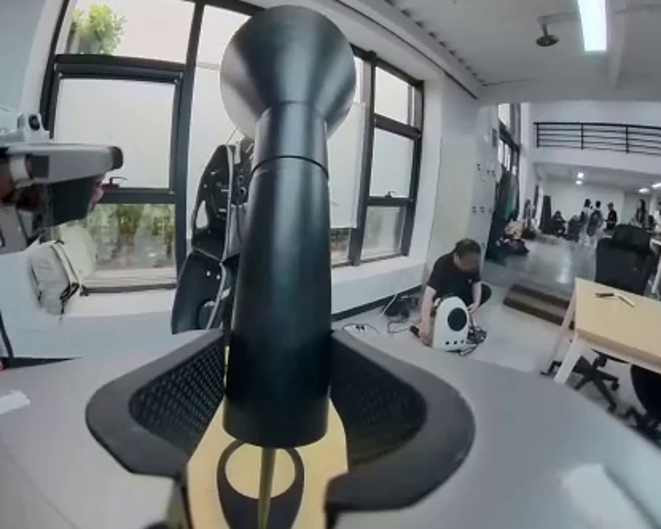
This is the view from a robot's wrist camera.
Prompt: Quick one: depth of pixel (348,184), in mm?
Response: 2260 mm

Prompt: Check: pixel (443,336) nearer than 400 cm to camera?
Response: yes

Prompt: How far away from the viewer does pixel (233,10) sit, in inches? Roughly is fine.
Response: 42 in

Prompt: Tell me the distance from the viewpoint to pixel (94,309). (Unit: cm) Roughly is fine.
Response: 107 cm

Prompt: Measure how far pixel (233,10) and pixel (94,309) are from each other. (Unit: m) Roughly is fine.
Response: 2.36 m

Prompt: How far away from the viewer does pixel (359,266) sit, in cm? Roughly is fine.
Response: 257 cm

